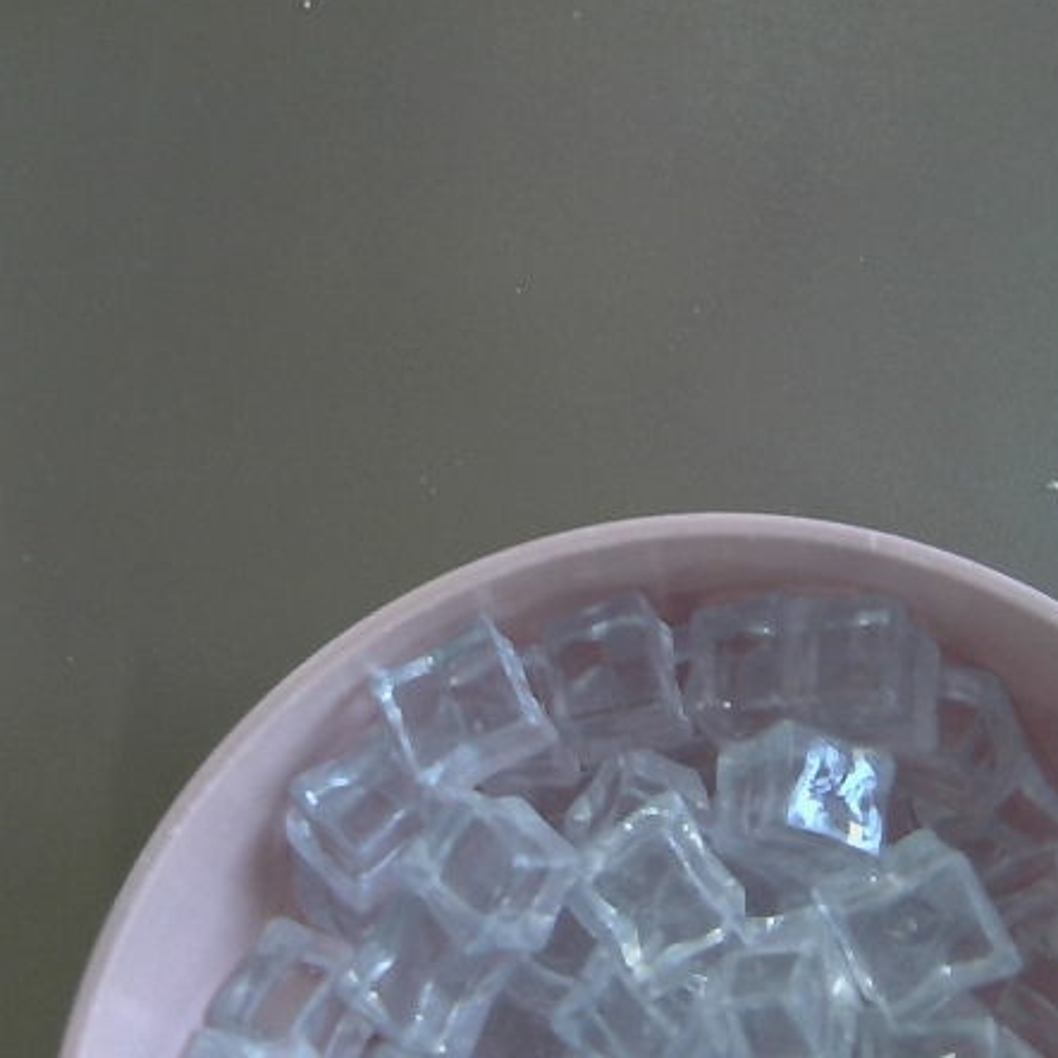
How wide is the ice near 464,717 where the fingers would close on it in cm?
2.5 cm.
